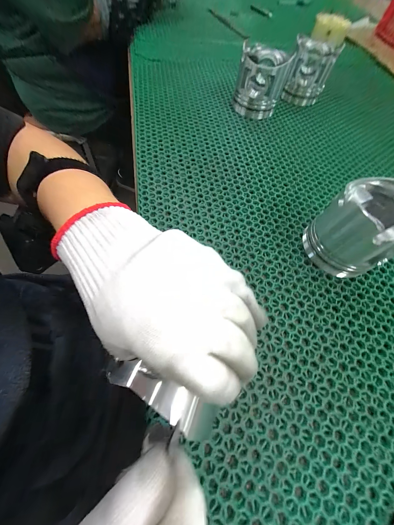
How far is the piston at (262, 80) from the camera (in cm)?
39.8
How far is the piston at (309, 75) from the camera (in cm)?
43.5
